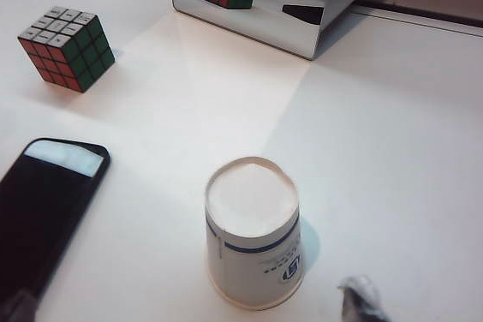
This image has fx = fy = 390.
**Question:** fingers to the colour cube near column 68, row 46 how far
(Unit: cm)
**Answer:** roughly 33.2 centimetres

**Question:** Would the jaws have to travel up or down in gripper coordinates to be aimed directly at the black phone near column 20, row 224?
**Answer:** It's down.

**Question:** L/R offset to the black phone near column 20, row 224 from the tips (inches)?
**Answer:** Maybe 6.1 inches left.

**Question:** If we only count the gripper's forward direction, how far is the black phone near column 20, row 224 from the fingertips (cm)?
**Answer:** 15.9 centimetres in the pointing direction.

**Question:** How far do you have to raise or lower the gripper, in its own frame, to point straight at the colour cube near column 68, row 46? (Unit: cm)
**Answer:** Shift 3.4 centimetres down.

